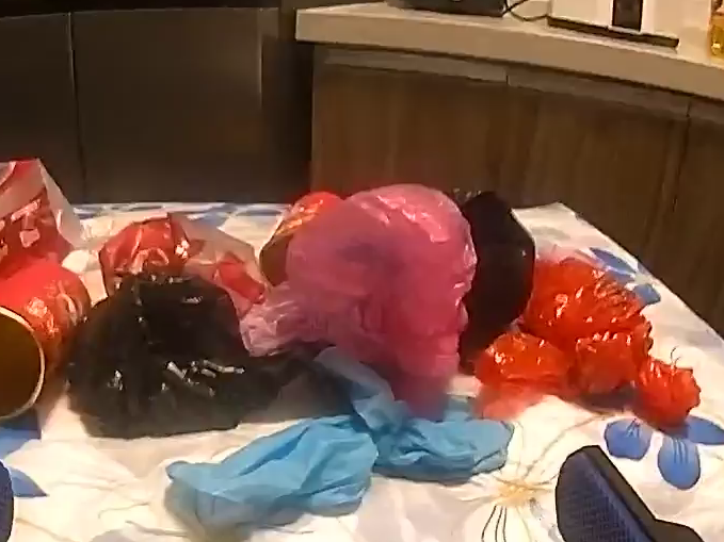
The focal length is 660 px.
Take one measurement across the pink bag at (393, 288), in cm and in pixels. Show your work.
Real size ≈ 9.0 cm
Edges: (287, 251), (465, 314)
Size in the image = √((465 − 287)² + (314 − 251)²) = 189 px
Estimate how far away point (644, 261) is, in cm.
95.2
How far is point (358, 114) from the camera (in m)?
1.055
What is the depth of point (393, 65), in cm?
99.6
